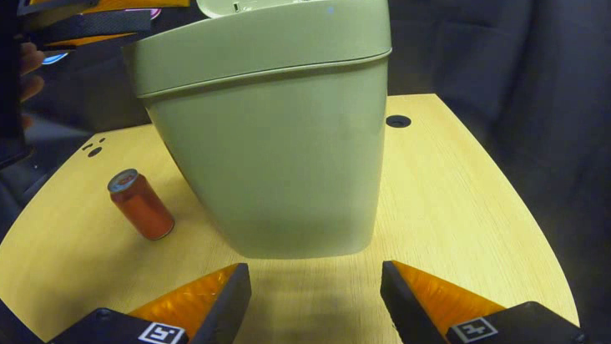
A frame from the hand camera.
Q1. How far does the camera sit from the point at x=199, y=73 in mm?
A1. 149 mm.

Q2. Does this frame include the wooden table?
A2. Yep.

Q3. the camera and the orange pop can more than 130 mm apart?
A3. Yep.

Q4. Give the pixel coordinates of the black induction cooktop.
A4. No black induction cooktop in view.

